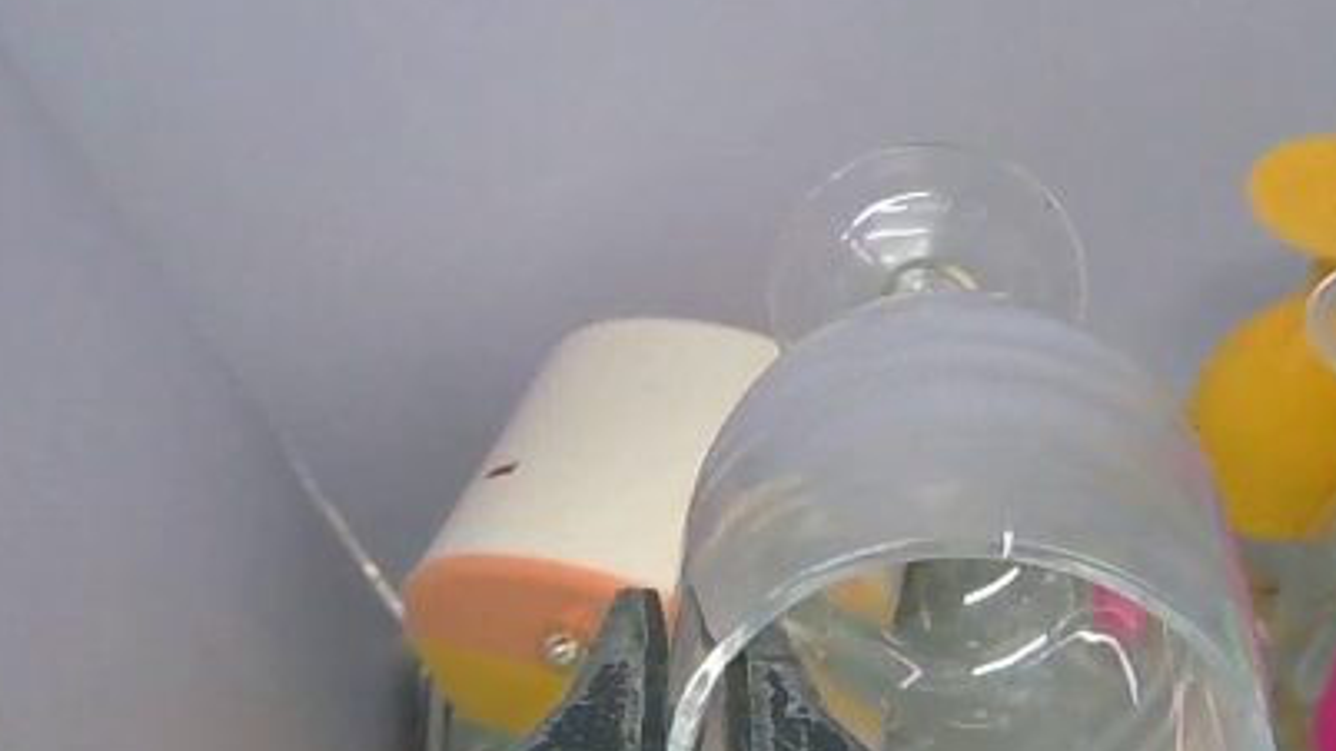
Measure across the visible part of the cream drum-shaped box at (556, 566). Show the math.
Actual size ≈ 24.6 cm
Edges: (465, 712), (709, 324)
Size in the image = √((709 − 465)² + (712 − 324)²) = 458 px
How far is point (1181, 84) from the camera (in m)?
0.684
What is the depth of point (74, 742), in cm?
52.3
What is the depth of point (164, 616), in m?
0.613
